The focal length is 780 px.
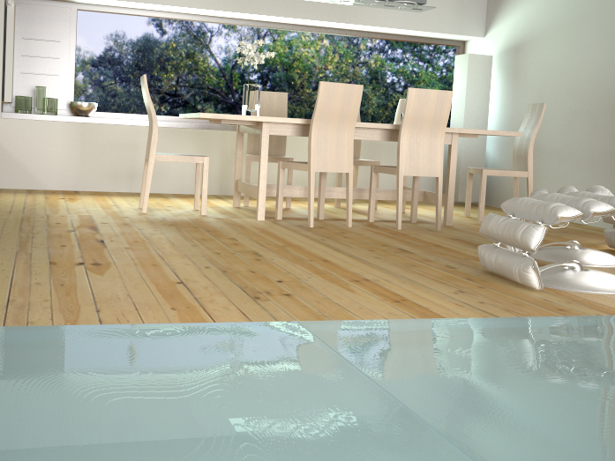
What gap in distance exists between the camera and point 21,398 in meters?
1.82

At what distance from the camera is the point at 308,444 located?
1670mm

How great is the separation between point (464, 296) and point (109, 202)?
12.5 feet

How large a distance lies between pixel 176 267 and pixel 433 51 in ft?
19.2

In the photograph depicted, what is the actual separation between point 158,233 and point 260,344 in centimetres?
245

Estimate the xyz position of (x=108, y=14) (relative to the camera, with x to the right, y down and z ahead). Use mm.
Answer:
(-1951, -2114, 7482)

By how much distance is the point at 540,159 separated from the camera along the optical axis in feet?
24.5

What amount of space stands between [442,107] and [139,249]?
261 centimetres

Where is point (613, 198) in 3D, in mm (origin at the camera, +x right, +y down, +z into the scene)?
(1425, -150, 3701)

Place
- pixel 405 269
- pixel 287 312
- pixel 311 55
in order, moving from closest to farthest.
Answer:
pixel 287 312 → pixel 405 269 → pixel 311 55

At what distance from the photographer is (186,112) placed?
310 inches

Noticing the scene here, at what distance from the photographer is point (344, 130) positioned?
218 inches

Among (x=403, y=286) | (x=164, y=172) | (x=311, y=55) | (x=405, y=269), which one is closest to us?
(x=403, y=286)

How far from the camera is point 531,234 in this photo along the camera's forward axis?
3.53 m

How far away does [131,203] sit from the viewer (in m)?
6.39

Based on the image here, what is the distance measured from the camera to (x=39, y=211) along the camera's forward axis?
5.41 metres

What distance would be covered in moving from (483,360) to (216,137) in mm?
5521

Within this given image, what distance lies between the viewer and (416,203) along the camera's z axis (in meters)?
6.16

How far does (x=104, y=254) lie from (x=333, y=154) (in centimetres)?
216

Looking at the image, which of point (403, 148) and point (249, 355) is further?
point (403, 148)

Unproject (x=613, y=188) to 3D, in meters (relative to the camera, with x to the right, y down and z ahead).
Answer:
(2.52, -0.35, 6.53)

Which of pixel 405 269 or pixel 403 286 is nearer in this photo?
pixel 403 286
